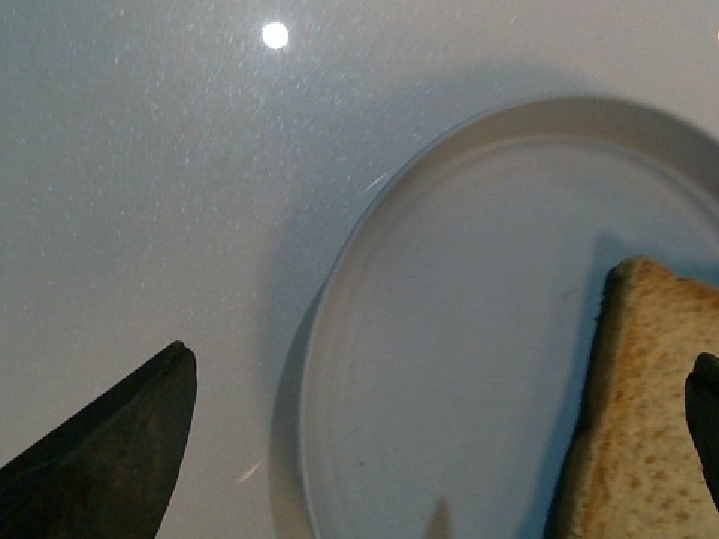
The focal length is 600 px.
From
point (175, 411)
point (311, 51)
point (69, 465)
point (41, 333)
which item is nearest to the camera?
point (69, 465)

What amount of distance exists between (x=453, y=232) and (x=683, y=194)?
0.090 metres

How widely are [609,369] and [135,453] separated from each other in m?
0.154

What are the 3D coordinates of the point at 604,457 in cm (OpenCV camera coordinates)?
(7.6, 5.8, 18.3)

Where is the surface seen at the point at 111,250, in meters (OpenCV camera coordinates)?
(-0.071, -0.006, 0.174)

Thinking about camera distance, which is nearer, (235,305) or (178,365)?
(178,365)

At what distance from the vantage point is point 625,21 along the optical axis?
226mm

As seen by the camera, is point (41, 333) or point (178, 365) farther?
point (41, 333)

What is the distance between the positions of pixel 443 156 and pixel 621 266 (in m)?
0.075

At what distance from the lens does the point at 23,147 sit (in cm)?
17.1

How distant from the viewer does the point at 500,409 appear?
0.194m

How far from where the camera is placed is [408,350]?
0.615 ft

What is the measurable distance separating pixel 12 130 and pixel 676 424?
0.709ft

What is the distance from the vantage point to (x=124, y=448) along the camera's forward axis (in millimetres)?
80

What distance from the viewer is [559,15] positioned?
21.8cm

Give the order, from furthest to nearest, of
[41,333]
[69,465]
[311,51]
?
[311,51] > [41,333] > [69,465]

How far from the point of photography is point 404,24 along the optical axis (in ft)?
0.662

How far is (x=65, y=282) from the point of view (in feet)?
0.560

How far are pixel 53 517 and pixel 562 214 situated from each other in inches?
6.99

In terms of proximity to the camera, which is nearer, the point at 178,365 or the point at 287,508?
the point at 178,365

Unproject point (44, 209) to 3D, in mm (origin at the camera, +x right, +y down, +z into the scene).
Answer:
(-89, -17, 171)

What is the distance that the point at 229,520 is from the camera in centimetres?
17.5
